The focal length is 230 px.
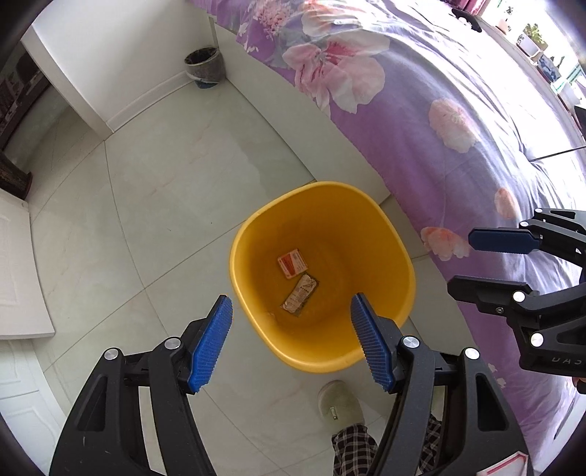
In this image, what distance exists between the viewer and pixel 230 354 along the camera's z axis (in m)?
0.572

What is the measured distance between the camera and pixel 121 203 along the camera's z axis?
661 millimetres

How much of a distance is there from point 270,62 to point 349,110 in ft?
0.693

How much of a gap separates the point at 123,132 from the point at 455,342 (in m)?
1.473

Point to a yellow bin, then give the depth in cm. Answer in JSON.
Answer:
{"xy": [395, 264], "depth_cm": 29.0}

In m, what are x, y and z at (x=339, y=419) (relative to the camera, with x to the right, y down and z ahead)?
(0.135, 0.506, 0.480)

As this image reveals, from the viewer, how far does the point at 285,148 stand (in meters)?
0.727

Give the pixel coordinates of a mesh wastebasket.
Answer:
(203, 66)

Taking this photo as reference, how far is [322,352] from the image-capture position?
0.276 m

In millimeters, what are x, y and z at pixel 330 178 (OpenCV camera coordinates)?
(108, -176, 608)

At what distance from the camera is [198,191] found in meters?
0.682

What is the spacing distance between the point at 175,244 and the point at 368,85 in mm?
658

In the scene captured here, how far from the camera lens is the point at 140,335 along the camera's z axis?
566 mm

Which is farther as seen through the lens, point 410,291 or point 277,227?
point 277,227

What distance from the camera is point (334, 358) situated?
24.2 centimetres

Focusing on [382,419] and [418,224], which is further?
[382,419]

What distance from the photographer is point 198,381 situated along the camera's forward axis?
0.216 feet

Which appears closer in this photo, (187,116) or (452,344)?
(452,344)

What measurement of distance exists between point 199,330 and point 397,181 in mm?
293
